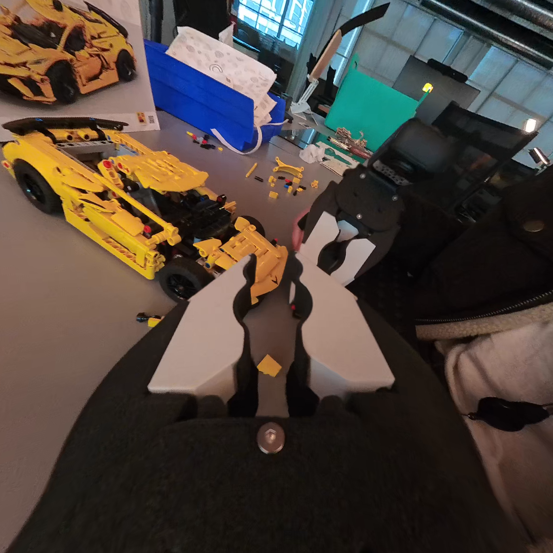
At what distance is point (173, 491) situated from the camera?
42 mm

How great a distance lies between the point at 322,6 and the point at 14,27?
7.171 metres

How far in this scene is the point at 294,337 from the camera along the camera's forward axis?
0.224m

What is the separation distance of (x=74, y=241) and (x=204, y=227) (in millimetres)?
116

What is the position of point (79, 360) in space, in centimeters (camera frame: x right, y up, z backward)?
(-12.7, -5.4, -15.0)

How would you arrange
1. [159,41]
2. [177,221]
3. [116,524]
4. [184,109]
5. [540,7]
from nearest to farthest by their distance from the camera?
[116,524] < [177,221] < [184,109] < [159,41] < [540,7]

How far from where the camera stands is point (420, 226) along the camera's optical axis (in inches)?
13.38

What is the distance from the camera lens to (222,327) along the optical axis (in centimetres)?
8.2

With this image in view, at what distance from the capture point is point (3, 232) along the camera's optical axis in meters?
0.191

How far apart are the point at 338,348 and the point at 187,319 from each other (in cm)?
5.4

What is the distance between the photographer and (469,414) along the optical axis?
0.812ft

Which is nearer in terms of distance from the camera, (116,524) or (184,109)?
(116,524)

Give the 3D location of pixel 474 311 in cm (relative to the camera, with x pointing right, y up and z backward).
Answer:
(23.7, -4.2, -27.7)

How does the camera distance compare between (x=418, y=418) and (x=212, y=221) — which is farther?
(x=212, y=221)

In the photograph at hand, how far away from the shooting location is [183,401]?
0.060 metres

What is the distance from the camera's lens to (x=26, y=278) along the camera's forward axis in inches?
6.81

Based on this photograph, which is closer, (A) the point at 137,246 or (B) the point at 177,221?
(A) the point at 137,246

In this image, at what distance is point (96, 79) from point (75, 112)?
6.1 centimetres

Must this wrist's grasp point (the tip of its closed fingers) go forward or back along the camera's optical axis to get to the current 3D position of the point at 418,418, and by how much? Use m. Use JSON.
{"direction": "back", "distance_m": 0.096}

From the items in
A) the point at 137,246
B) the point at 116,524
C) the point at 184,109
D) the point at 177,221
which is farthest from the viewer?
the point at 184,109

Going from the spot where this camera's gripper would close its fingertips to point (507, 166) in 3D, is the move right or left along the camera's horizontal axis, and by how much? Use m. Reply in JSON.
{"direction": "right", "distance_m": 2.870}

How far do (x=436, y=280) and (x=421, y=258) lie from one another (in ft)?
0.163

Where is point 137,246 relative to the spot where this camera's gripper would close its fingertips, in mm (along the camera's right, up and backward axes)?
(-111, 10, -33)

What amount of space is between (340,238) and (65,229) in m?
0.275

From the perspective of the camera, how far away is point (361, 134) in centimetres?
121.4

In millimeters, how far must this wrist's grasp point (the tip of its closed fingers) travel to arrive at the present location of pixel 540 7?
6554

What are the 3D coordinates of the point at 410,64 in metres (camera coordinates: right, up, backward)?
(2.854, 4.505, -4.928)
